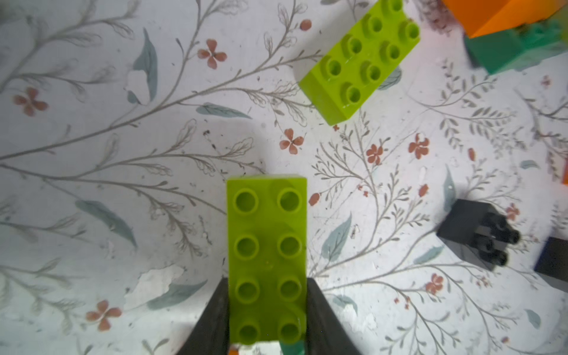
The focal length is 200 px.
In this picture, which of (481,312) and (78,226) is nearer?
(78,226)

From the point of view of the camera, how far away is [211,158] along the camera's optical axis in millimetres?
106

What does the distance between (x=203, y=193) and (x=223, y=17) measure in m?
0.087

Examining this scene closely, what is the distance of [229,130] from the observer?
4.22 inches

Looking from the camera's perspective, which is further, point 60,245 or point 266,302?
point 60,245

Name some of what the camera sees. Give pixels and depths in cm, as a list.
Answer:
- lime brick [266, 234]: 7.4 cm

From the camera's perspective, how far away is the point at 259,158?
0.364ft

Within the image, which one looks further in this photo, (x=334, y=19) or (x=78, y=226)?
(x=334, y=19)

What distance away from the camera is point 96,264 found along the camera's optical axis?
0.320ft

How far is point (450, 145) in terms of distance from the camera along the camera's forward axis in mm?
138

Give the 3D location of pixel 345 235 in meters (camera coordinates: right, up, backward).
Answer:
(0.047, -0.036, -0.124)

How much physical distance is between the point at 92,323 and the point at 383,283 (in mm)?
167

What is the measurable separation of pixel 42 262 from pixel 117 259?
0.032m

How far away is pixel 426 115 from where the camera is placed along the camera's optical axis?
0.132 m

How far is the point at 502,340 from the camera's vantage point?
0.158 metres

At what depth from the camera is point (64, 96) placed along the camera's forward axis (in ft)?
0.302

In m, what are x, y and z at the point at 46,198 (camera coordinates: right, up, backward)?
(-0.104, -0.010, -0.092)

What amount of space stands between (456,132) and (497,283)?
118mm
